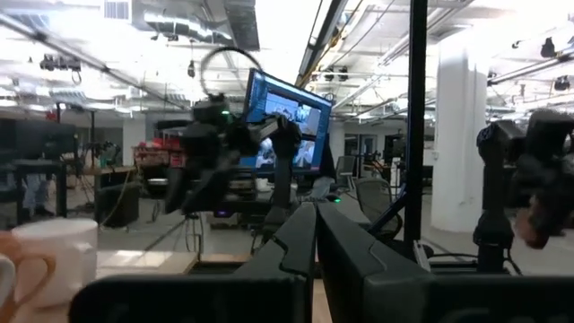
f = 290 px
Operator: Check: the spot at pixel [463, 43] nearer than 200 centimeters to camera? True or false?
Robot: False
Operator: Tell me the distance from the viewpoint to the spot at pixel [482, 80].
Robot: 360 centimeters
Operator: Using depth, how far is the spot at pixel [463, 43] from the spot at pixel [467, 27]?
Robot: 19 centimeters
